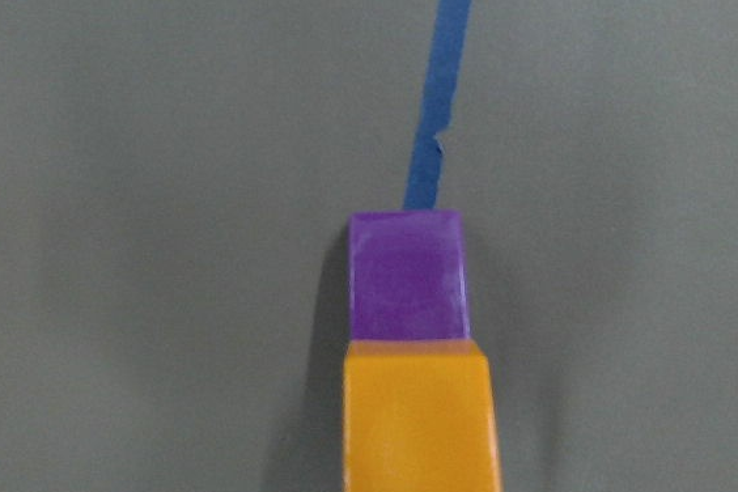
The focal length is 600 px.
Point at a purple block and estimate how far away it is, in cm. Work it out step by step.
Location: (407, 254)
Opposite edges: (351, 276), (464, 274)
Size in the image = sqrt((464 - 351)^2 + (276 - 274)^2) = 113 px
Real size: about 3.0 cm
Depth = focal length * real size / size in the image = 600 * 3.0 / 113 = 15.9 cm
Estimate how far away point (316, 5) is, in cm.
18.8
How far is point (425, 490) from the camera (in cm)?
12.4
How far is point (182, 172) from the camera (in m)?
0.189
